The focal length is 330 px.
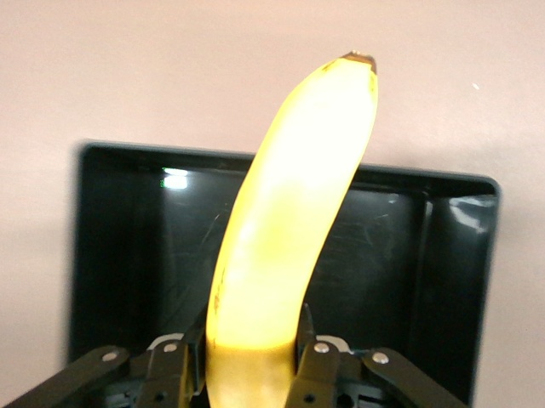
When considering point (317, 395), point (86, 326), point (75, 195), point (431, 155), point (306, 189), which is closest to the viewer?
point (317, 395)

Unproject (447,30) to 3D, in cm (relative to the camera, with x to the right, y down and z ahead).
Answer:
(17.4, -18.0, 33.0)

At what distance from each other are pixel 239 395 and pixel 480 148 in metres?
0.33

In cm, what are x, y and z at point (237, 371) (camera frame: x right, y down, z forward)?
(-1.4, 6.1, 12.3)

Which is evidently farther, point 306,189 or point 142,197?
point 142,197

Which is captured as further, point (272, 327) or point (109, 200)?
point (109, 200)

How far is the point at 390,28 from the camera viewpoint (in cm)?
33.2

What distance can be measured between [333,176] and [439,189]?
0.23 metres

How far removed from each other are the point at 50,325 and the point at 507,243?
49.6cm

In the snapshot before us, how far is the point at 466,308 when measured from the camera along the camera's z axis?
0.922 ft

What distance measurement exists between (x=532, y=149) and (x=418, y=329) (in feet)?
0.71

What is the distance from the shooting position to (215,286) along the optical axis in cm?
12.4

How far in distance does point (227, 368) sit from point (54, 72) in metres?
0.37

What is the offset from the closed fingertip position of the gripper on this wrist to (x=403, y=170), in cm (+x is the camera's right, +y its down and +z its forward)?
(11.1, -9.2, 9.4)

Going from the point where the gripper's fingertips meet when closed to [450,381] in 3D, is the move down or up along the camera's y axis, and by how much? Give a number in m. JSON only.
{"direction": "down", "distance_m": 0.092}

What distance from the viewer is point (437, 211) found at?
33.2 centimetres

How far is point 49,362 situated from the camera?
1.186 feet

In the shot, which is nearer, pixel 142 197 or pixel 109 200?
pixel 109 200

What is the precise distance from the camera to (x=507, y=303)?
13.41 inches

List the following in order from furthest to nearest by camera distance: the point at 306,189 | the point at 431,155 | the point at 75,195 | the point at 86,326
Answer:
1. the point at 431,155
2. the point at 86,326
3. the point at 75,195
4. the point at 306,189

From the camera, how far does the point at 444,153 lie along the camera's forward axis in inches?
13.21

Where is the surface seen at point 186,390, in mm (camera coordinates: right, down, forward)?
(-25, 52, 93)

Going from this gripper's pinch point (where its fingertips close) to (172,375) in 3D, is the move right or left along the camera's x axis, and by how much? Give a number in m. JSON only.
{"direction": "left", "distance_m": 0.019}

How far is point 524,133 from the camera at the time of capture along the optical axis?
33.2cm

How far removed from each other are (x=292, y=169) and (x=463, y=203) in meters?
0.25

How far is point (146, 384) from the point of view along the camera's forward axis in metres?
0.09

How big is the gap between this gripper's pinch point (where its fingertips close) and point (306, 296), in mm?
190
